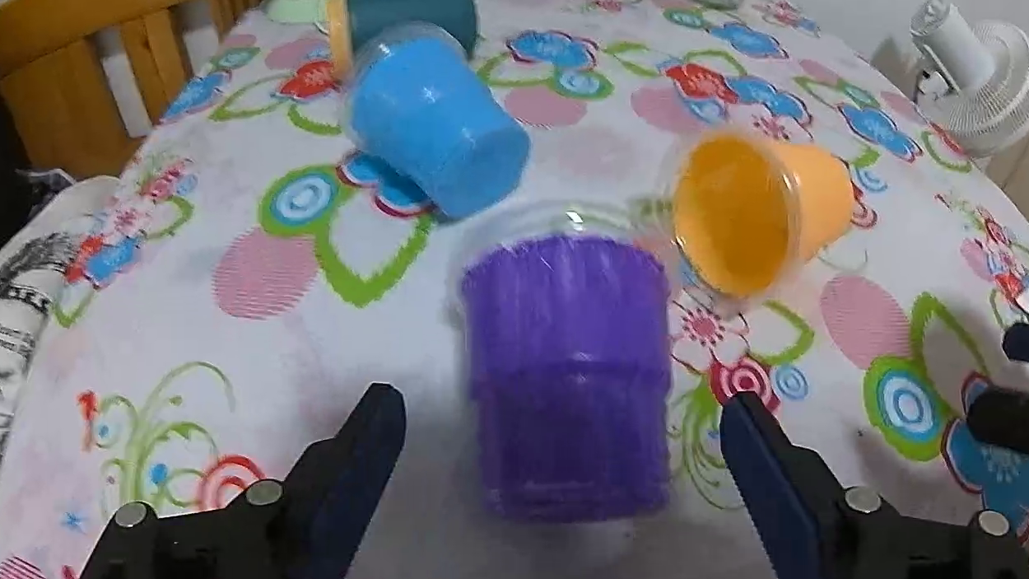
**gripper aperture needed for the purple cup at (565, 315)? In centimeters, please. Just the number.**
5.6

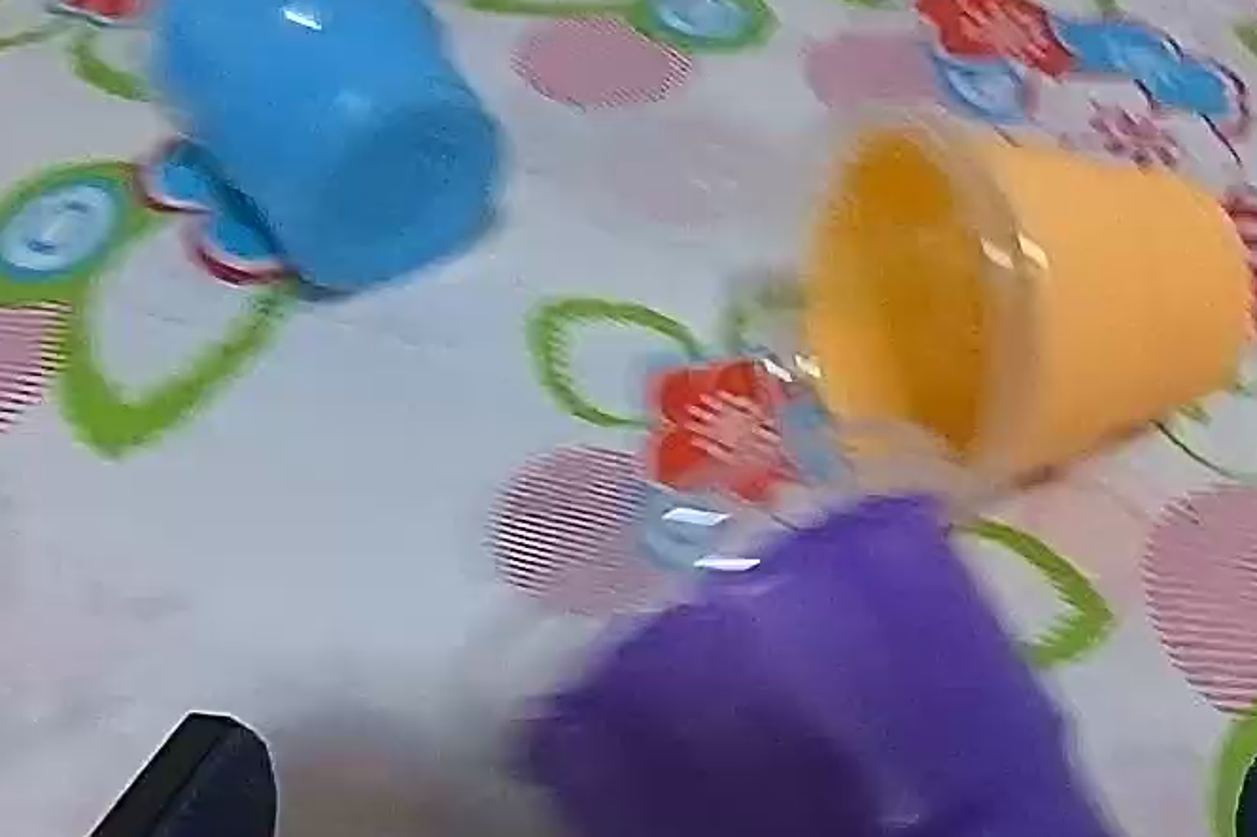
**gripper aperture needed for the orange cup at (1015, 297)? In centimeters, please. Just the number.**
5.9

